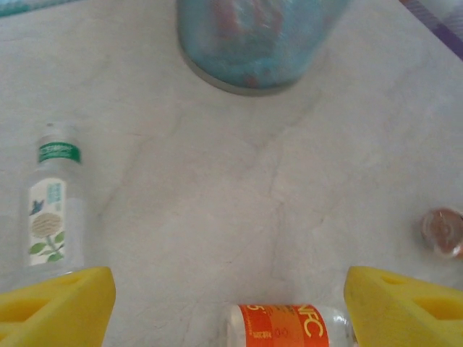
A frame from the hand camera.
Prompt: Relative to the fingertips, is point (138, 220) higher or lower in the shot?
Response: higher

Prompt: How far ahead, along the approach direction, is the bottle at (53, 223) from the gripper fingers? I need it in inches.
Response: 5.3

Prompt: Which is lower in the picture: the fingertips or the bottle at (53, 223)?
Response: the fingertips

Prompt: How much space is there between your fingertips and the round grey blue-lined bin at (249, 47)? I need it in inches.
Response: 12.1

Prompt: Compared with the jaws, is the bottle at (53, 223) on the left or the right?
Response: left

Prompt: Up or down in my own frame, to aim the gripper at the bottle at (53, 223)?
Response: down

